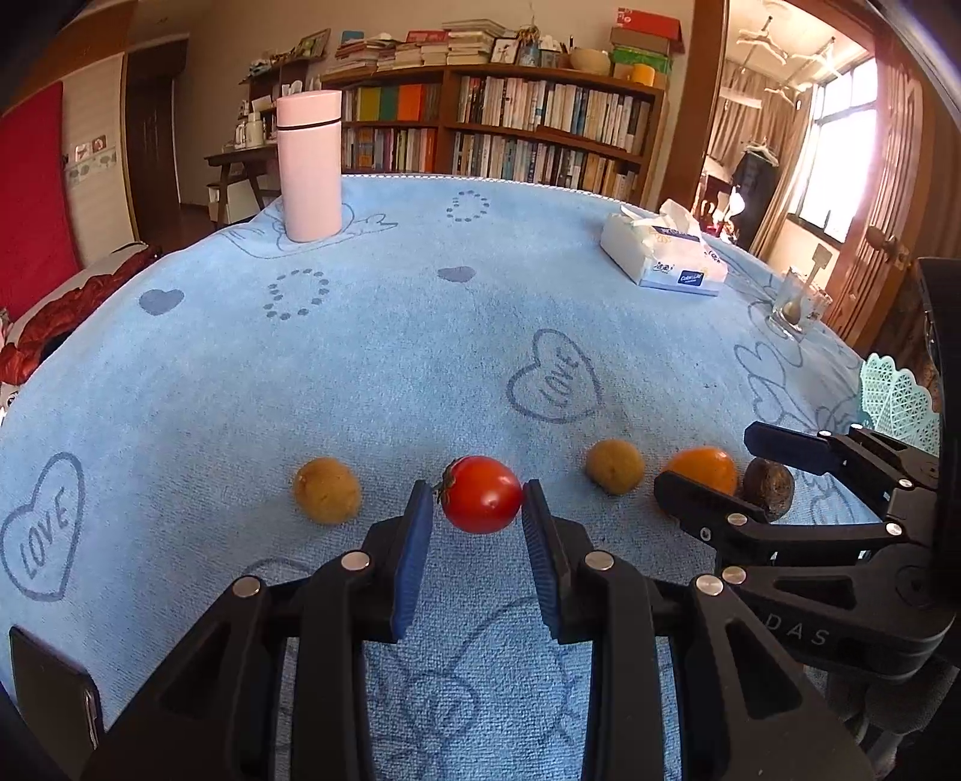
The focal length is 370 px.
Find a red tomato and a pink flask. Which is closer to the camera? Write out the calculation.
Red tomato: pixel (480, 493), depth ≈ 10.9 cm
Pink flask: pixel (309, 161), depth ≈ 27.0 cm
Compare the depths: 10.9 < 27.0
Closer: red tomato
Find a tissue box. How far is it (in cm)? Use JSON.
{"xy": [667, 258], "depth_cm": 30.4}
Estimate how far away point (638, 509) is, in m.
0.159
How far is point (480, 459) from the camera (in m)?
0.118
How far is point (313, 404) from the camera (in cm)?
17.7
